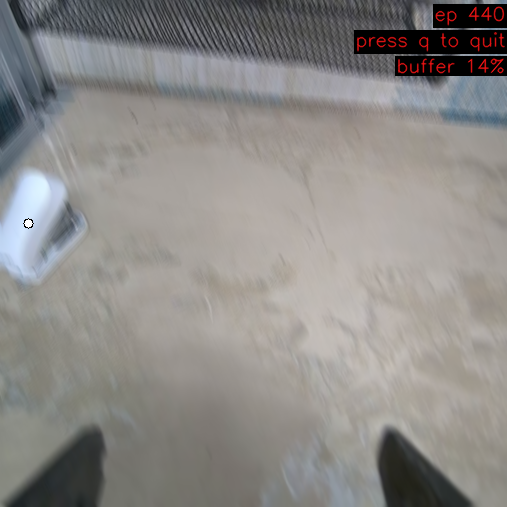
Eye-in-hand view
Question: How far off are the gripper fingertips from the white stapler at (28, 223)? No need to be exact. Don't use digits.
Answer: Eighteen centimetres.

